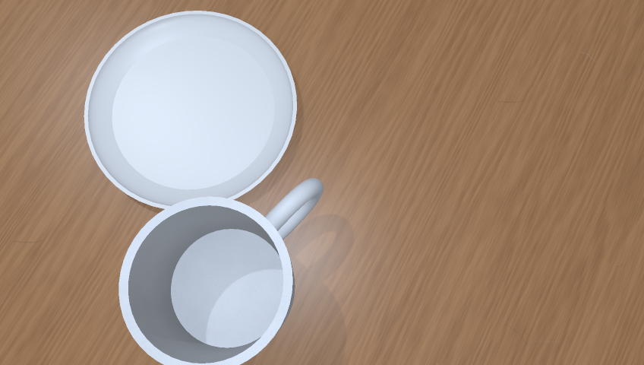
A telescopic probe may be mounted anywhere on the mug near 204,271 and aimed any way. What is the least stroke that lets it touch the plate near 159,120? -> approx. 8 mm
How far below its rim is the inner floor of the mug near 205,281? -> approx. 64 mm
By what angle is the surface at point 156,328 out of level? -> approx. 88°
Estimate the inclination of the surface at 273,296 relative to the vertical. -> approx. 90°
